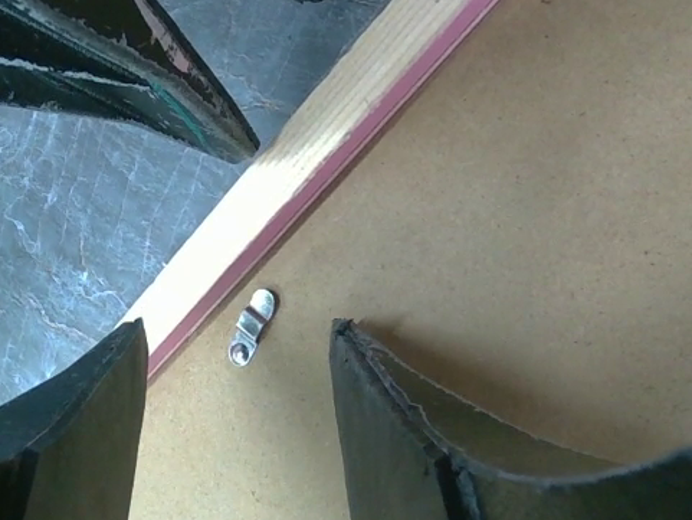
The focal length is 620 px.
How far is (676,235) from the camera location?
0.417ft

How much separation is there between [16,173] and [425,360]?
0.592ft

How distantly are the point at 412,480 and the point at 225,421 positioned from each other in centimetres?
10.2

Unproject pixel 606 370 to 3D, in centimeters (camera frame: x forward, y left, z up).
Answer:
(13.1, -5.0, -2.2)

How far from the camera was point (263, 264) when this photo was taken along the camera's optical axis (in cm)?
16.6

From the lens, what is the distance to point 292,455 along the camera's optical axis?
0.528 ft

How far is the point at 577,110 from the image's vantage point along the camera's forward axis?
0.442ft

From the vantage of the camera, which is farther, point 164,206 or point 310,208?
point 164,206

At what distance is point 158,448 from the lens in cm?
18.1

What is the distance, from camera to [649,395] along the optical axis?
12.8cm

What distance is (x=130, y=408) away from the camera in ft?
0.387

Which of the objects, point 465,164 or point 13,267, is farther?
point 13,267

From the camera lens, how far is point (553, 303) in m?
0.136

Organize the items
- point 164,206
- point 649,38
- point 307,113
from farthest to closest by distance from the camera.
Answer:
point 164,206
point 307,113
point 649,38

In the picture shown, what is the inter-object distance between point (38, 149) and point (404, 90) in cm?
15.4

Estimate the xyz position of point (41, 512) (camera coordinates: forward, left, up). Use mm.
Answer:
(66, 35, -29)

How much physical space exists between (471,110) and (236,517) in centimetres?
12.1
